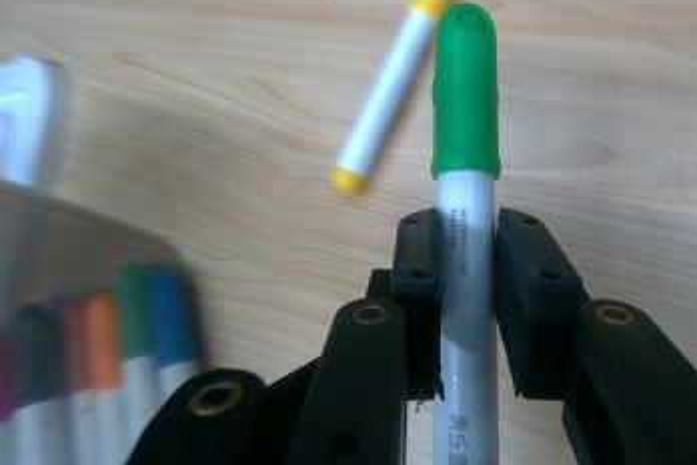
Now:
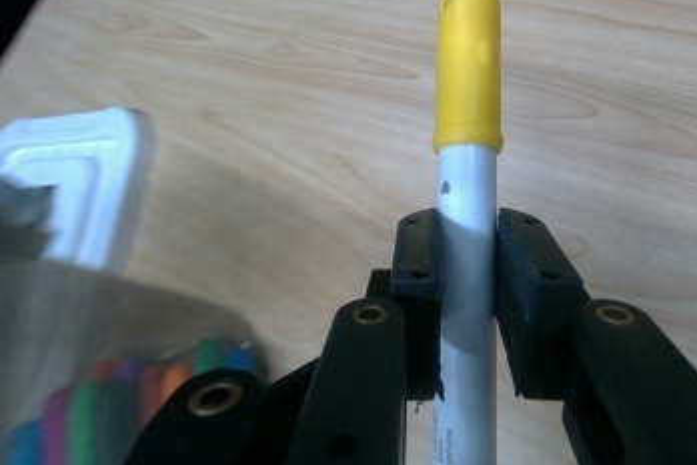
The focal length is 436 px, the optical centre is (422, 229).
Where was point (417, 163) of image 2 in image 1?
[333, 74]
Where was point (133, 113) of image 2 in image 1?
[46, 64]
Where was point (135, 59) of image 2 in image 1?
[44, 10]
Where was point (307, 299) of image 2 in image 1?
[233, 219]
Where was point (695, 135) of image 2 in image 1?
[591, 13]
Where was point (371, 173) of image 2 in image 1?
[289, 90]
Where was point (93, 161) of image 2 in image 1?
[6, 115]
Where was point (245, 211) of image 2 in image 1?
[167, 144]
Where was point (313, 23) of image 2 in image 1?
out of view
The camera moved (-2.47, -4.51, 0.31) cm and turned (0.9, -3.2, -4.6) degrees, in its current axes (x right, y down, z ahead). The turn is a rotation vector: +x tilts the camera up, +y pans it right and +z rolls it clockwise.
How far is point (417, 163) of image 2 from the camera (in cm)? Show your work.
Same point in image 1: (333, 74)
Lens distortion: small
With the camera's turn undone = (333, 74) rotated by (-0.9, 3.2, 4.6) degrees = (371, 77)
Disparity in y = 77 - 163 = -86 px
Pixels from centre = 77 - 229 = -152 px
Depth = (focal length · move down - pixels from centre · move ahead) / disparity = (436 · (-4.51) - (-152) · 0.31) / (-86) = (-1966.36 - (-47.12)) / (-86) = -1919.24 / (-86) = 22.3 cm
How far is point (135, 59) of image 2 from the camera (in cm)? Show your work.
Same point in image 1: (44, 10)
Lens distortion: small
With the camera's turn undone = (44, 10) rotated by (-0.9, 3.2, 4.6) degrees = (105, 1)
Disparity in y = 1 - 59 = -58 px
Pixels from centre = 1 - 229 = -228 px
Depth = (focal length · move down - pixels from centre · move ahead) / disparity = (436 · (-4.51) - (-228) · 0.31) / (-58) = (-1966.36 - (-70.68)) / (-58) = -1895.68 / (-58) = 32.7 cm
